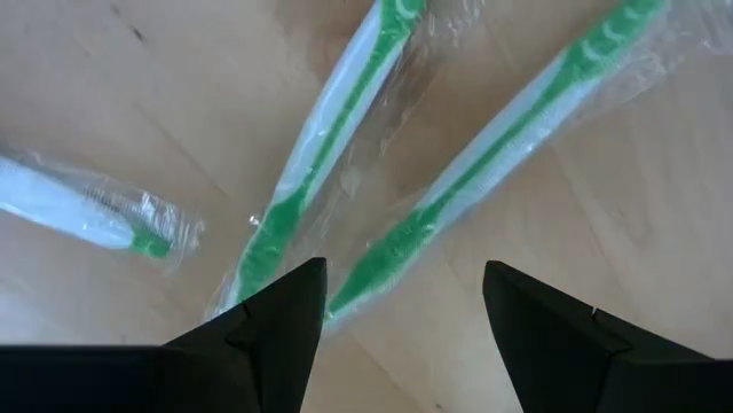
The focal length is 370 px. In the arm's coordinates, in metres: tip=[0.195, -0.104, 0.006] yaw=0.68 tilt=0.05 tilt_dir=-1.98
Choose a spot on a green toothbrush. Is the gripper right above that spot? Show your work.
Green toothbrush: at (548, 101)
Where the gripper would land: (403, 263)
Error right in the picture ≈ 0.037 m
Error up in the picture ≈ 0.049 m
Picture right, in the arm's axes = (cos(yaw), sin(yaw)) = (cos(0.68), sin(0.68)) = (0.778, 0.629)
Picture up, in the arm's axes = (-sin(yaw), cos(yaw)) = (-0.629, 0.778)
Move = error right * picture right + error up * picture up = 0.037 * (0.778, 0.629) + 0.049 * (-0.629, 0.778) = (-0.002, 0.061) m
Target = tip + move = (0.195, -0.104) + (-0.002, 0.061) = (0.193, -0.043) m
Length of the move = sqrt((-0.002)^2 + 0.061^2) = 0.061 m
Lined up (within 0.02 m)? 0.061 >= 0.02, so no
